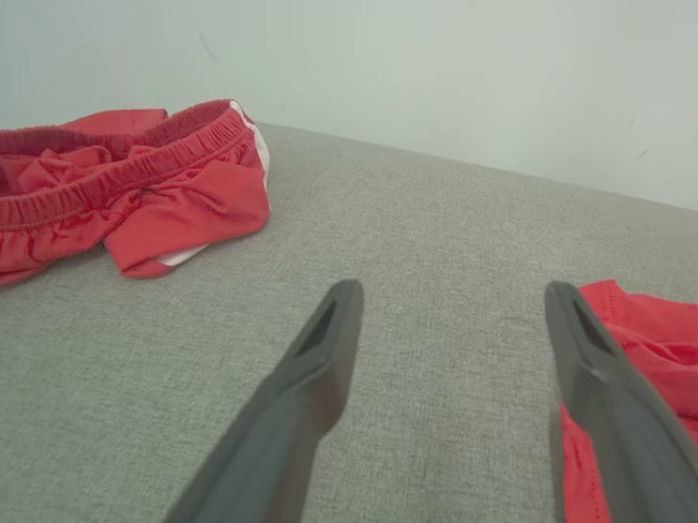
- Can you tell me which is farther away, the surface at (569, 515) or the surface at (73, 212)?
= surface at (73, 212)
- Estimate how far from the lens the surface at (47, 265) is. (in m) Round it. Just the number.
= 0.27
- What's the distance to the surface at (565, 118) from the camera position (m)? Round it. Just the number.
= 0.55
